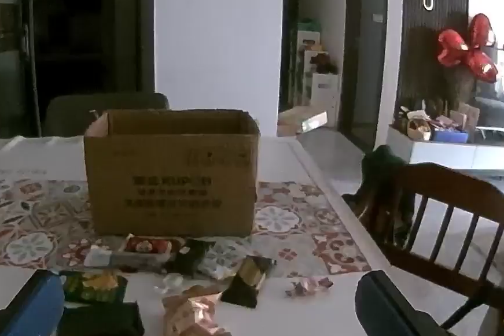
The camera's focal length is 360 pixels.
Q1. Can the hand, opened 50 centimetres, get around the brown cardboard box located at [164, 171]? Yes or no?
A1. Yes

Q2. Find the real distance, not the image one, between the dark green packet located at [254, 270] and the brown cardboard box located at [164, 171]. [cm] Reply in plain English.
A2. The dark green packet located at [254, 270] and the brown cardboard box located at [164, 171] are 16.9 centimetres apart.

